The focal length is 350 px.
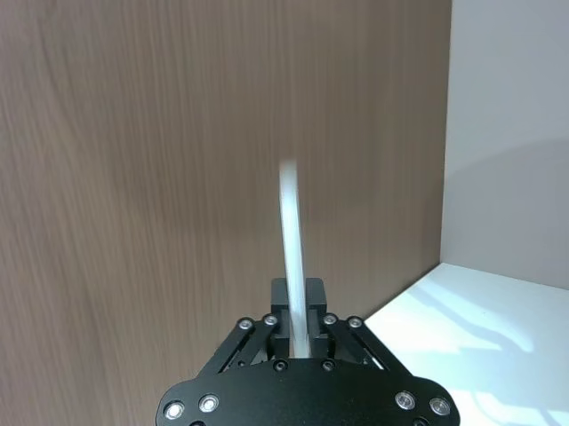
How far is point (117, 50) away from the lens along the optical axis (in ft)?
0.708

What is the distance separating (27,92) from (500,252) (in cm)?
66.8

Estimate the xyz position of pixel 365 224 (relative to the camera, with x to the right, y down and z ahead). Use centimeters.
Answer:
(10.4, 1.4, 45.8)

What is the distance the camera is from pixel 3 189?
0.187 meters

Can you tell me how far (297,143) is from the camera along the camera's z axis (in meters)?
0.340

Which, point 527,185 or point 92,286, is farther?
point 527,185

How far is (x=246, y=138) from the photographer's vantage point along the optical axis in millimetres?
296

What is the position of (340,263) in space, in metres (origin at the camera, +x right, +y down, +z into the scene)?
(0.067, 0.059, 0.427)

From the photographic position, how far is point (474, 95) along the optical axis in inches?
22.52

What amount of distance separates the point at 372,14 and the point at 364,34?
0.031 metres

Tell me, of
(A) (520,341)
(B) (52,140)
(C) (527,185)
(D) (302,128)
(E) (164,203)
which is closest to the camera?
(B) (52,140)

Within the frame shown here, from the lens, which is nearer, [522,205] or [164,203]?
[164,203]

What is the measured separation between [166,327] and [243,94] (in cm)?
19.4

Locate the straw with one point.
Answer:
(292,257)

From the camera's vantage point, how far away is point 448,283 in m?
0.583

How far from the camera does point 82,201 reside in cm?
21.5

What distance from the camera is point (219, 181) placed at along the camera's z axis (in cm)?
28.3
